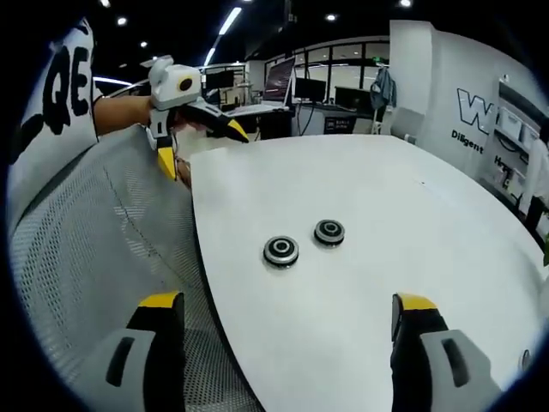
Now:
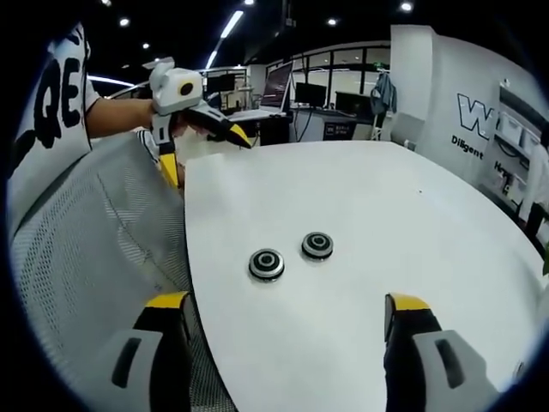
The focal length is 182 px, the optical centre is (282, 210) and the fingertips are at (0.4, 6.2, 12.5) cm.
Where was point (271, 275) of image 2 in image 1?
[286, 261]
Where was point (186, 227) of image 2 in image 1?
[195, 218]
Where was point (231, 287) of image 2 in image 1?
[246, 274]
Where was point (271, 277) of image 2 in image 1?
[286, 263]
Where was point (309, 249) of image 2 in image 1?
[322, 235]
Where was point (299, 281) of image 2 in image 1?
[313, 269]
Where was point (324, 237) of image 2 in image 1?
[336, 224]
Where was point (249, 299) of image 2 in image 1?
[265, 287]
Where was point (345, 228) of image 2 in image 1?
[353, 217]
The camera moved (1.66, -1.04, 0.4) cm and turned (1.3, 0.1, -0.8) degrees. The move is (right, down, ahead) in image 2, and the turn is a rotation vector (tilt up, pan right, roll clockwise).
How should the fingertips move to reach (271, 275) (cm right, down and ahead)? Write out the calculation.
Same point in image 1: (286, 261)
Lens distortion: too large to triangulate
Depth by eye ~ 19.8 cm
Right of the camera ~ -1.2 cm
Down from the camera ~ 7.3 cm
Offset = (right, down, depth) - fingertips = (-1.2, 7.3, 19.8) - (0.4, 6.2, 12.5) = (-1.6, 1.1, 7.3) cm
Is that point where the fingertips would close? no
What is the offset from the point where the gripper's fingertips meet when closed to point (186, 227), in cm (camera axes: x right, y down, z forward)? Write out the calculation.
Same point in image 1: (195, 218)
Lens distortion: small
With the camera's turn undone = (195, 218) rotated by (-1.3, -0.1, 0.8) degrees = (194, 221)
Disparity in x = 194 - 186 = 8 px, too small to triangulate
Depth by eye ~ 28.1 cm
Right of the camera ~ -16.5 cm
Down from the camera ~ 3.0 cm
Offset = (right, down, depth) - fingertips = (-16.5, 3.0, 28.1) - (0.4, 6.2, 12.5) = (-16.9, -3.2, 15.6) cm
Is that point where the fingertips would close? no
